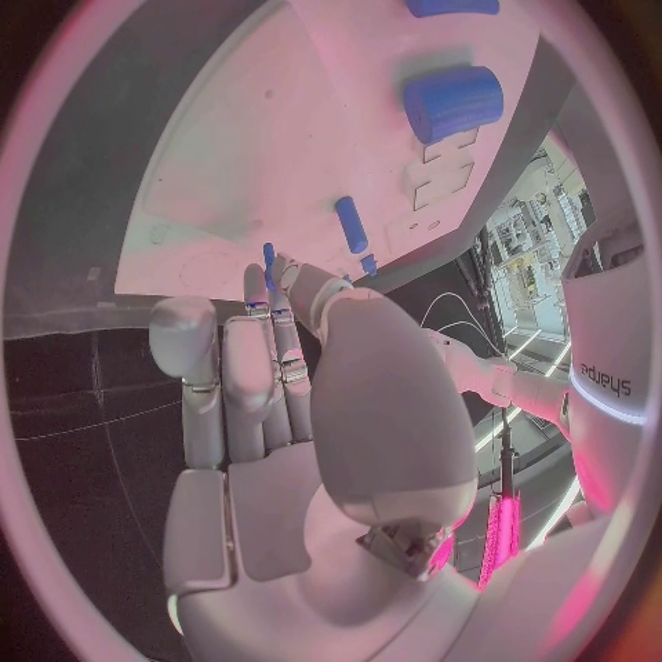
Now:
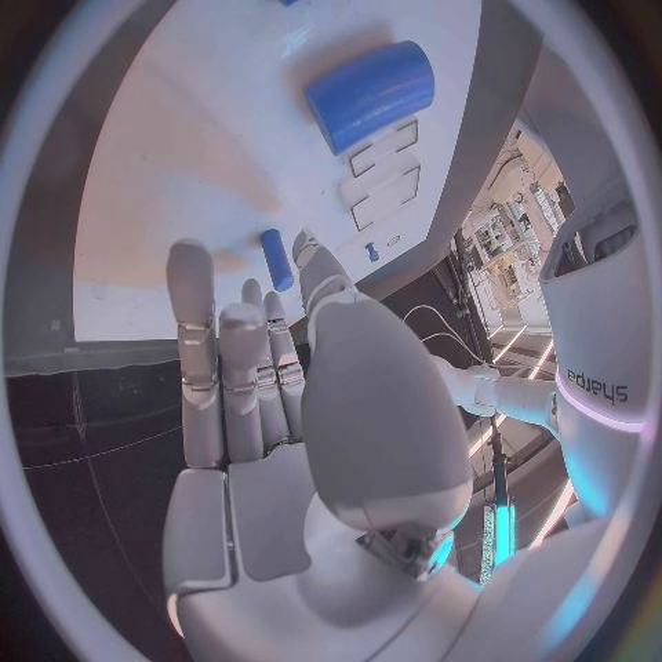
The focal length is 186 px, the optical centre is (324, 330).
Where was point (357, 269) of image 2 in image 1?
[400, 246]
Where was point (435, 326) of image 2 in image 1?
[460, 313]
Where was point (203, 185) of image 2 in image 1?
[305, 139]
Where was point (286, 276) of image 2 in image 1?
[361, 240]
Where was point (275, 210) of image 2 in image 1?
[353, 179]
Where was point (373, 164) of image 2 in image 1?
[439, 155]
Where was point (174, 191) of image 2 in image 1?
[279, 137]
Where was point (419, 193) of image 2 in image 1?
[467, 185]
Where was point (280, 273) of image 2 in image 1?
[356, 237]
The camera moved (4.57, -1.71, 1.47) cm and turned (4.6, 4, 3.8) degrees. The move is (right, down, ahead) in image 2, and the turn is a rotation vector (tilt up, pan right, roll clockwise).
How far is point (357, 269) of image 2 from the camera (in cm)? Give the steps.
In image 1: (400, 246)
Lens distortion: too large to triangulate
Estimated depth ≈ 30.9 cm
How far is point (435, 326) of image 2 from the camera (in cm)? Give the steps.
In image 1: (460, 313)
Lens distortion: too large to triangulate
Estimated depth ≈ 69.1 cm
